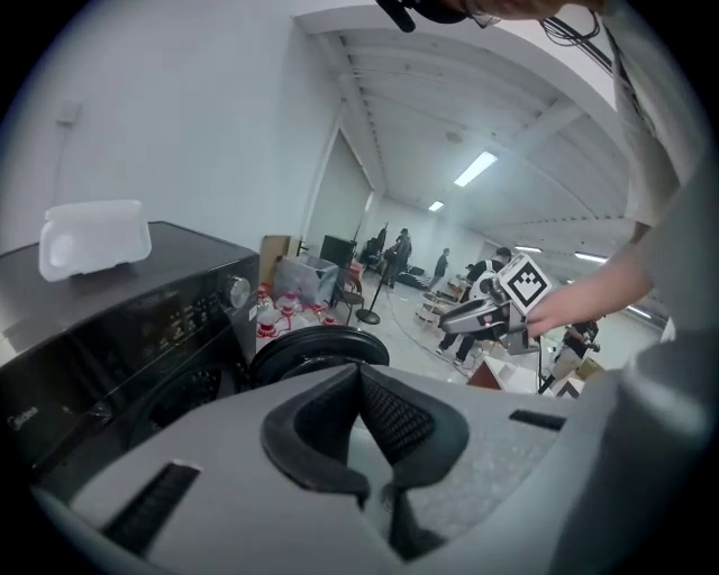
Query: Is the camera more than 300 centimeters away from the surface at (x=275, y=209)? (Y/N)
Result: N
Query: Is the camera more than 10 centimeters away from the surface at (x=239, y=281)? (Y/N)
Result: Y
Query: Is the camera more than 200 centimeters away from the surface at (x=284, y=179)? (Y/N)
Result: N
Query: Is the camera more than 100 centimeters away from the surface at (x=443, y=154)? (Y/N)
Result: Y
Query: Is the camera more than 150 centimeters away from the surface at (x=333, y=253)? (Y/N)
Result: Y
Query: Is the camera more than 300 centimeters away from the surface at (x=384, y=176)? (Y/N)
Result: Y
